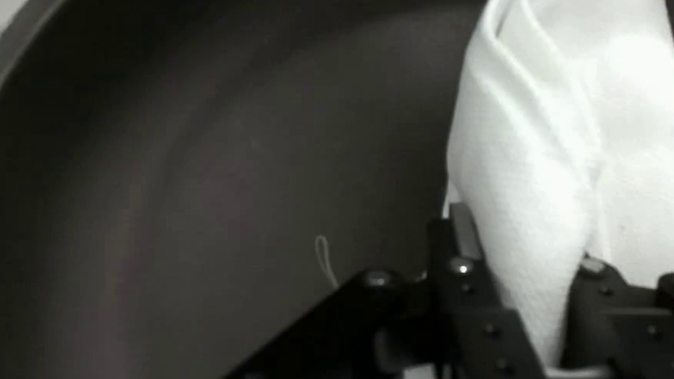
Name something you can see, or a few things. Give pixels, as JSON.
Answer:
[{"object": "thin thread", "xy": [324, 258]}]

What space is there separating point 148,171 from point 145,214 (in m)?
0.015

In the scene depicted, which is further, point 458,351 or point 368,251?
point 368,251

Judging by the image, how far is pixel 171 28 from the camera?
0.593 ft

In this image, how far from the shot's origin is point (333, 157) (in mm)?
195

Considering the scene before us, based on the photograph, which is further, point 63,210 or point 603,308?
point 63,210

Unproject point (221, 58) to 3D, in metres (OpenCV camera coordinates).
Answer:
(-0.038, -0.044, 0.191)

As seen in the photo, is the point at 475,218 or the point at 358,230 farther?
the point at 358,230

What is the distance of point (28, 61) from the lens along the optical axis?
0.522 ft

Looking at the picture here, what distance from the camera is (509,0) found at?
0.454 ft

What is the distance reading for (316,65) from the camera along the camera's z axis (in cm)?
19.1

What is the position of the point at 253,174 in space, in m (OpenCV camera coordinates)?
(-0.029, -0.005, 0.200)

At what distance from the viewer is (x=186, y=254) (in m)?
0.207

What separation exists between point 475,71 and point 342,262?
89mm

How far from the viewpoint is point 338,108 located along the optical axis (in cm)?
19.2

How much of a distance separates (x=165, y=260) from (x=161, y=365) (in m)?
0.040

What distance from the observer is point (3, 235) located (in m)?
0.184

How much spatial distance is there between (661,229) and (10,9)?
0.241 metres
